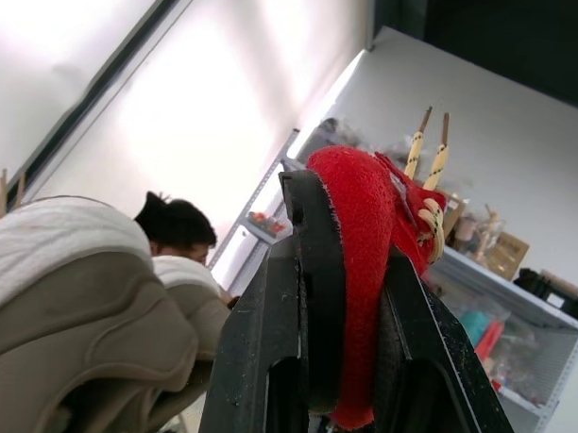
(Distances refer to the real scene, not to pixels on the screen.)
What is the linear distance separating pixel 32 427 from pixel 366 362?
13.9 centimetres

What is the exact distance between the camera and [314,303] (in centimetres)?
6.9

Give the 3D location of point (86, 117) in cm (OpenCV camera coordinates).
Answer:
(-58.5, -28.6, 107.6)

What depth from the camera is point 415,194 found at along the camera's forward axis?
11.2 cm

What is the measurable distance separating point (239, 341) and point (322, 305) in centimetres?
1.7

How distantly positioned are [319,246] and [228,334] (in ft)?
0.08

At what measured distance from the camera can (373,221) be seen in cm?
7.4

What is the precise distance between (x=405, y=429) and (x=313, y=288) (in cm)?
2.9

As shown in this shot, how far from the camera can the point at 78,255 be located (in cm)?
17.2

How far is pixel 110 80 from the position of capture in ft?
3.58

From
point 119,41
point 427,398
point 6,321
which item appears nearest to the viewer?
point 427,398

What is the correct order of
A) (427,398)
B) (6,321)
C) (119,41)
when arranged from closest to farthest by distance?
(427,398) < (6,321) < (119,41)

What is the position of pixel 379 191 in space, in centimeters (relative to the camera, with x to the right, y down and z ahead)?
(1.9, -0.5, 7.9)

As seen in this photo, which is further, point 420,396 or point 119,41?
point 119,41

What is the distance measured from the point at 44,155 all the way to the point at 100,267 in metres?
1.04

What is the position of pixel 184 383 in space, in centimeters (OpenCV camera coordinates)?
(-4.9, 7.8, 17.4)

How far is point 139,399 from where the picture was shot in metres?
0.21

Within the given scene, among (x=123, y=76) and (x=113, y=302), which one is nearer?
(x=113, y=302)

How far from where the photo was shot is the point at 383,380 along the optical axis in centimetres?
6.7

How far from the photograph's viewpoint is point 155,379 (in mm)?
158

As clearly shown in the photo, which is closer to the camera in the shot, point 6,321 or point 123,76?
point 6,321

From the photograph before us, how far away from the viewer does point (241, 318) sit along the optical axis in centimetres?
6.8

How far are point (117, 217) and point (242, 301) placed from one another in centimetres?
15.2
